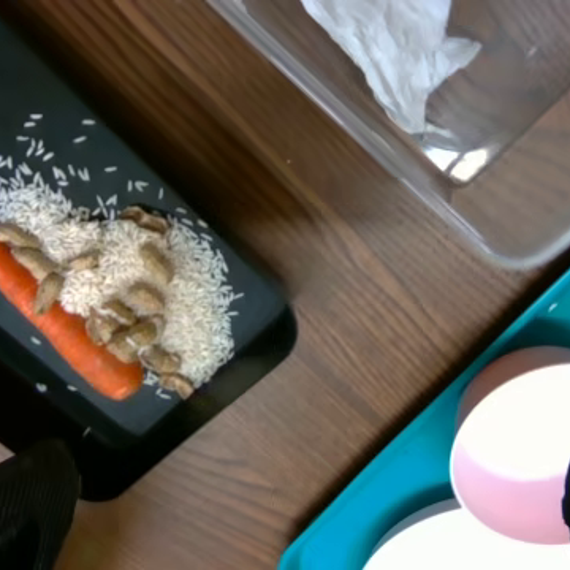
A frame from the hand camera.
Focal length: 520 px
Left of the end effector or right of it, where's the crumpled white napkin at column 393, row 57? right
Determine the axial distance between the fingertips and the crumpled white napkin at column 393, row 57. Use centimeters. about 16.9 cm
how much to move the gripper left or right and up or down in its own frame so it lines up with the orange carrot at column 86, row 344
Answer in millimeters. 131 mm to the left, then 80 mm down
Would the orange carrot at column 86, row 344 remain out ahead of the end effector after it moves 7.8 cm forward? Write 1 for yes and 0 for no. 1
